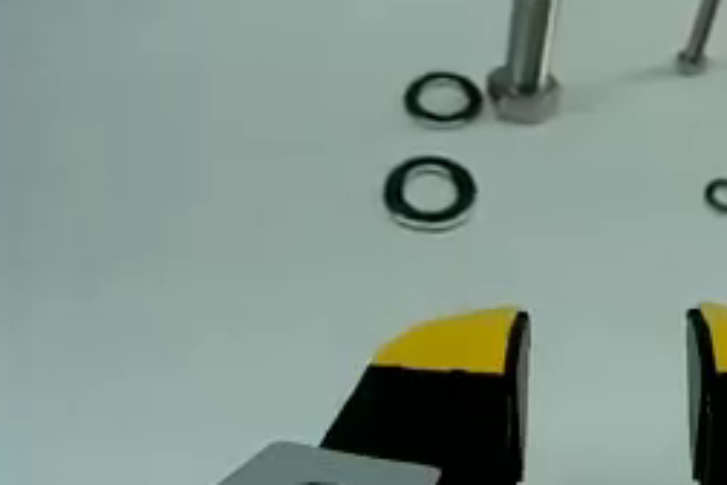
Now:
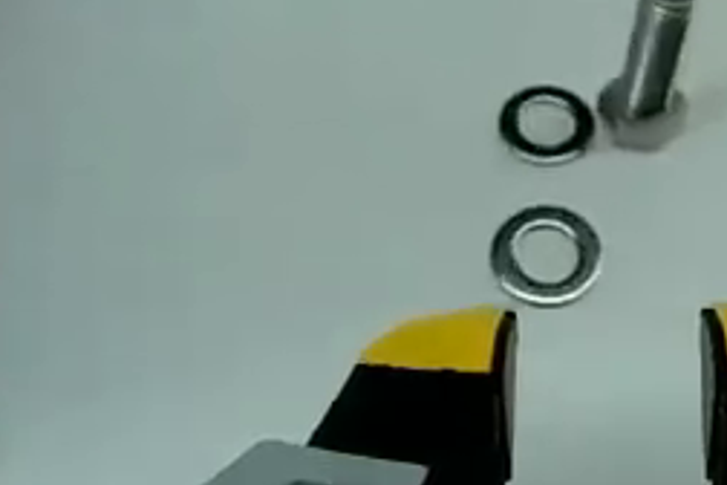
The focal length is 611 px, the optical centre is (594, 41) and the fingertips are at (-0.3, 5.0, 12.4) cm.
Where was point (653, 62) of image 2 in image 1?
[527, 40]
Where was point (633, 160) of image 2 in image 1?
[514, 130]
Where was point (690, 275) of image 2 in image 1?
[556, 219]
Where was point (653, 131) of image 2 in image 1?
[532, 108]
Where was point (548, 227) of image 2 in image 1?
[434, 172]
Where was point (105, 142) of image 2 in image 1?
[70, 97]
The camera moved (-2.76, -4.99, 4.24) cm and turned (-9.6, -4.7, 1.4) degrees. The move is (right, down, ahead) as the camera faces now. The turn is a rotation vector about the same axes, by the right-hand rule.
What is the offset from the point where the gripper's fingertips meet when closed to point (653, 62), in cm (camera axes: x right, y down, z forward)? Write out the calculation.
Same point in image 1: (527, 40)
Lens distortion: small
Corrected for the turn = (527, 40) rotated by (9.6, 4.7, -1.4) degrees = (576, -62)
Parallax in y = -62 − 62 = -124 px
Pixels from centre = -62 − 41 = -103 px
Depth = (focal length × move down − pixels from centre × move ahead) ÷ parallax = (611 × (-4.99) − (-103) × 4.24) ÷ (-124) = (-3048.89 − (-436.72)) ÷ (-124) = -2612.17 ÷ (-124) = 21.1 cm
Right of the camera = (x − centre x) × depth ÷ focal length = (653 − 594) × 21.1 ÷ 611 = 2.0 cm
Down from the camera = (y − centre y) × depth ÷ focal length = (62 − 41) × 21.1 ÷ 611 = 0.7 cm
Offset = (right, down, depth) − fingertips = (2.0, 0.7, 21.1) − (-0.3, 5.0, 12.4) = (2.3, -4.3, 8.7) cm
Between the fingers? no
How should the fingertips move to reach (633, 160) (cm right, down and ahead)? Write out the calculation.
Same point in image 1: (514, 130)
Lens distortion: small
Corrected for the turn = (514, 130) rotated by (9.6, 4.7, -1.4) degrees = (566, 28)
Parallax in y = 28 − 160 = -132 px
Pixels from centre = 28 − 41 = -13 px
Depth = (focal length × move down − pixels from centre × move ahead) ÷ parallax = (611 × (-4.99) − (-13) × 4.24) ÷ (-132) = (-3048.89 − (-55.12)) ÷ (-132) = -2993.77 ÷ (-132) = 22.7 cm
Right of the camera = (x − centre x) × depth ÷ focal length = (633 − 594) × 22.7 ÷ 611 = 1.4 cm
Down from the camera = (y − centre y) × depth ÷ focal length = (160 − 41) × 22.7 ÷ 611 = 4.4 cm
Offset = (right, down, depth) − fingertips = (1.4, 4.4, 22.7) − (-0.3, 5.0, 12.4) = (1.7, -0.6, 10.3) cm
Between the fingers? no
